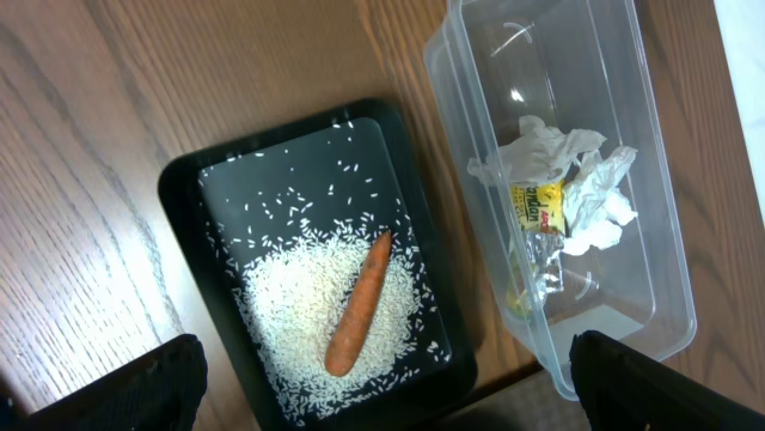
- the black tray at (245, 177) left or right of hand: Left
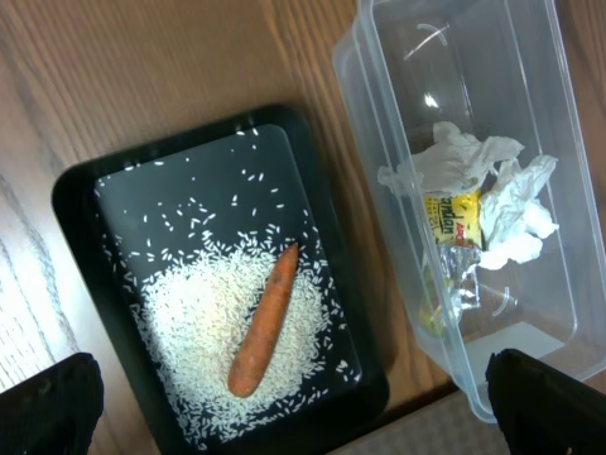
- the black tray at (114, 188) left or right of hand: Left
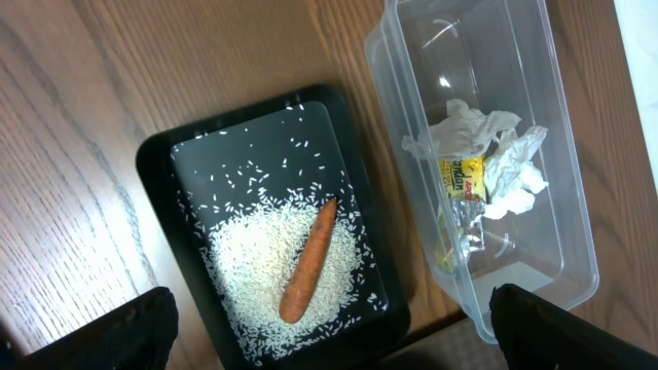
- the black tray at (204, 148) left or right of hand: Left
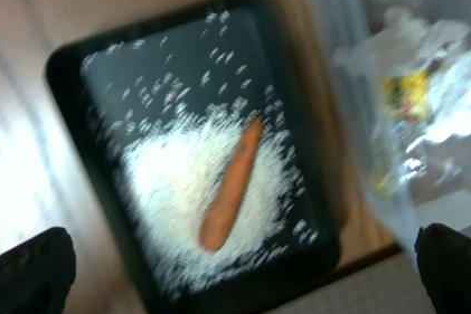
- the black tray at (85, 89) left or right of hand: Left
